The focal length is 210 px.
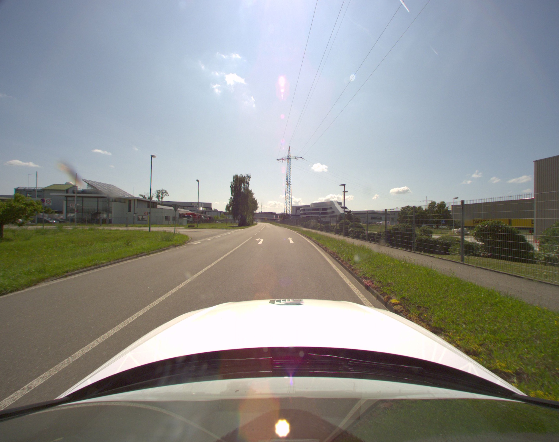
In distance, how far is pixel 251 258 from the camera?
861 centimetres

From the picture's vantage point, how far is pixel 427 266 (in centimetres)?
587

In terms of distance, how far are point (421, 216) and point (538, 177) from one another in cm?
3162

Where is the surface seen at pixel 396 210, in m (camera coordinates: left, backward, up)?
(-5.97, -11.03, 0.48)

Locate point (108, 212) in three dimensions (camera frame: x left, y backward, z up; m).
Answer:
(35.85, -42.92, 1.40)

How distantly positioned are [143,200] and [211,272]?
60.7 metres

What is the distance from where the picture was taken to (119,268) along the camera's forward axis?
23.1 feet

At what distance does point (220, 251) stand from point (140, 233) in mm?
14345

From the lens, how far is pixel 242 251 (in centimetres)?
1060

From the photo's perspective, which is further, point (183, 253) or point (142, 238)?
point (142, 238)

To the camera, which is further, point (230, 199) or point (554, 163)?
point (230, 199)

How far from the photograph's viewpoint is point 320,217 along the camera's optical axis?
99.9 feet

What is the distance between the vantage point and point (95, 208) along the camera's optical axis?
173 ft

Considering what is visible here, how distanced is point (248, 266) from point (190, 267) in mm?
1931

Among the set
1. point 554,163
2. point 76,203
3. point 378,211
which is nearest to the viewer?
point 378,211

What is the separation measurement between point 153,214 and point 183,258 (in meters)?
53.6

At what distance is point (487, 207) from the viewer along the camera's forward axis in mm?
6205

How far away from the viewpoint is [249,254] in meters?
9.67

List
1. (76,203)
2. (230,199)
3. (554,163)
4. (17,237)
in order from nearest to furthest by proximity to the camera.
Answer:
(17,237) < (554,163) < (76,203) < (230,199)

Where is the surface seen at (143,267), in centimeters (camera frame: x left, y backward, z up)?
(483, -724, -161)

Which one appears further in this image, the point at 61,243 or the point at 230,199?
the point at 230,199

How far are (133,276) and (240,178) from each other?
2073 inches

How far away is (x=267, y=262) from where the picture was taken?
7689mm
